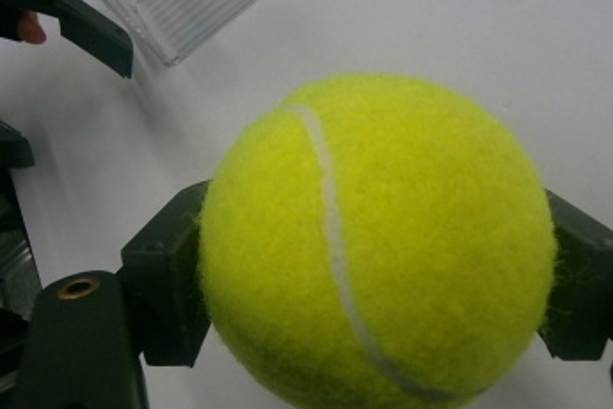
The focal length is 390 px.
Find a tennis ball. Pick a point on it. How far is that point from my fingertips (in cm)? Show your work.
Where the fingertips would meet: pixel (361, 241), depth: about 11.2 cm
Tennis ball: pixel (377, 242), depth: about 5.6 cm
Forward = object depth - fingertip depth = 5.6 - 11.2 = -5.6 cm
Right of the fingertips: about -0.2 cm
Down from the fingertips: about -0.4 cm
Distance = sqrt(forward^2 + right^2 + down^2) = sqrt((-5.6)^2 + (-0.2)^2 + (-0.4)^2) = 5.6 cm
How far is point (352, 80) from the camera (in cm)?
7.0
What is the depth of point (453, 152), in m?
0.060
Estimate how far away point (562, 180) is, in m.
0.152
